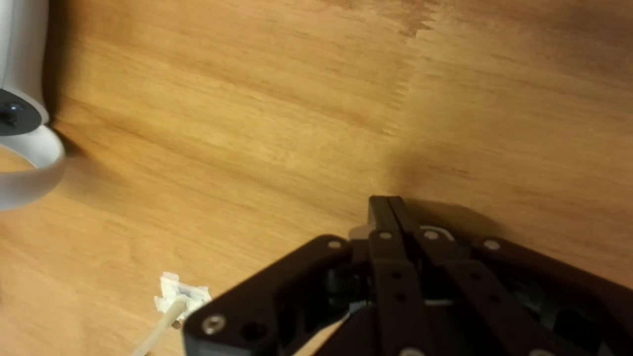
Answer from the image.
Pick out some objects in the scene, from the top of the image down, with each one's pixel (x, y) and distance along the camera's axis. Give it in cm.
white VR controller: [24, 116]; 21.4 cm
white tape piece: [41, 147]; 22.4 cm
white tape piece: [172, 290]; 25.3 cm
white cable: [179, 306]; 24.7 cm

